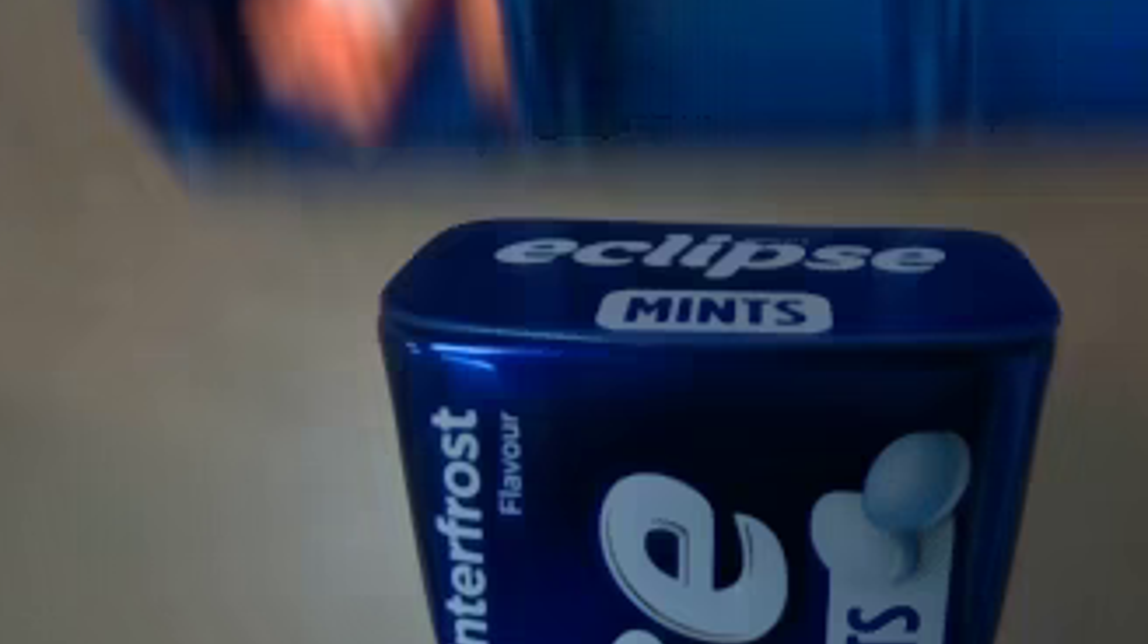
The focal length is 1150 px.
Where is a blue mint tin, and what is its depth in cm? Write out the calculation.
Position in the image: (715, 404)
Edge pixels: (428, 589), (1002, 589)
Apparent span = 1002 - 428 = 574 px
True span: about 3.3 cm
Distance = focal length * true span / apparent span = 1150 * 3.3 / 574 = 6.6 cm
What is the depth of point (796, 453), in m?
0.061
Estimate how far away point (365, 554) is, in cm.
32.0
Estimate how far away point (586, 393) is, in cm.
6.1
